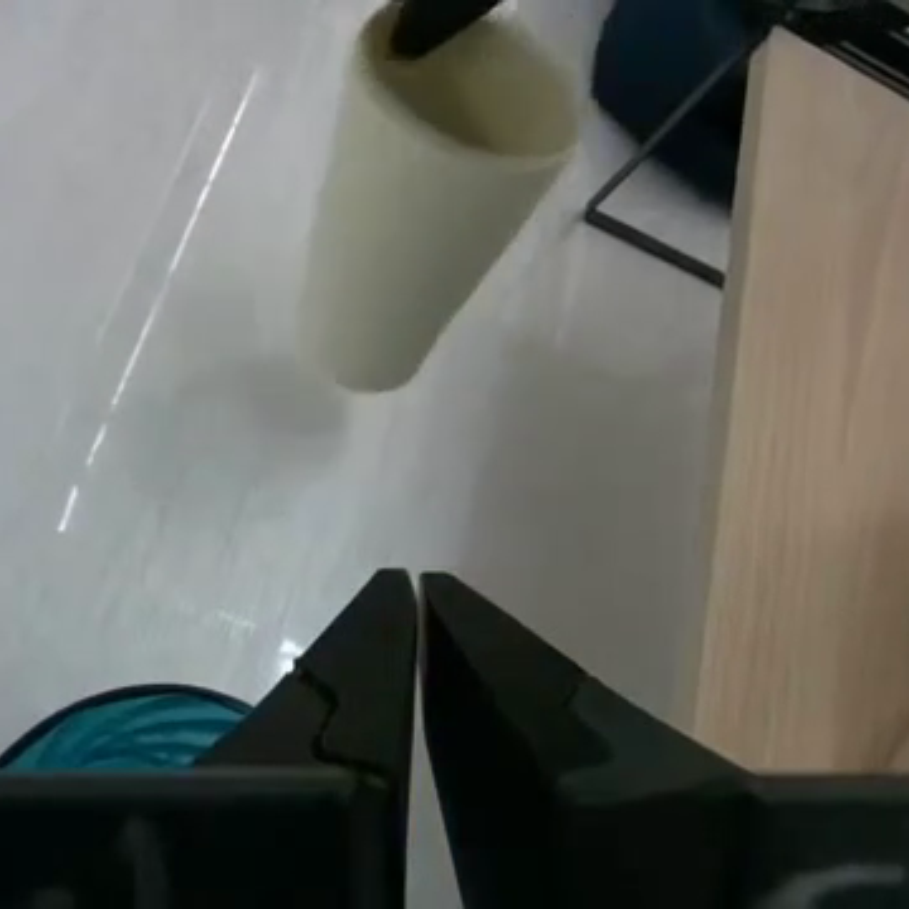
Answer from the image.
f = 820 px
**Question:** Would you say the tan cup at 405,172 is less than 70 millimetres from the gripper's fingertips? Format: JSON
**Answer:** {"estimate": false}

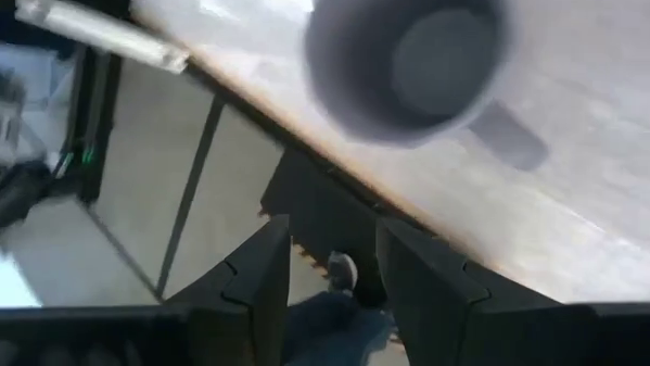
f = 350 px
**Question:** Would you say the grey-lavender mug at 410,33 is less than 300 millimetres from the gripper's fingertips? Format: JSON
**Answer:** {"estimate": true}

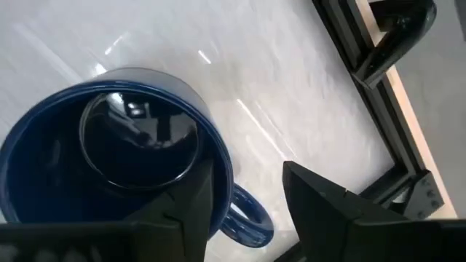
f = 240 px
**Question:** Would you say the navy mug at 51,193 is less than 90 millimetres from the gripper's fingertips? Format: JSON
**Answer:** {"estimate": false}

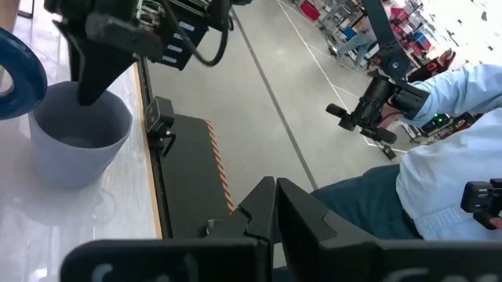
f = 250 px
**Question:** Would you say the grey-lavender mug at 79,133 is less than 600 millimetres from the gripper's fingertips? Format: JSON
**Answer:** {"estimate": true}

